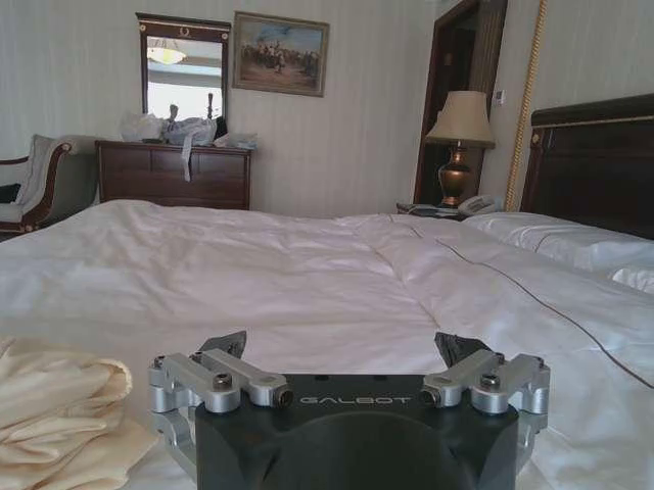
camera to the surface at (202,329) distance pls
63.5 cm
camera to the clothes @ (51,409) distance pls
34.0 cm
camera to the surface at (84,60) distance pls
331.3 cm
camera to the surface at (634,96) distance pls
154.3 cm
camera to the surface at (522,121) distance pls
228.3 cm
camera to the surface at (87,338) distance pls
56.1 cm
How far from the camera would you say the surface at (448,251) is?
107.0 cm
how far away is the surface at (541,301) from the camera in this shot
72.0 cm
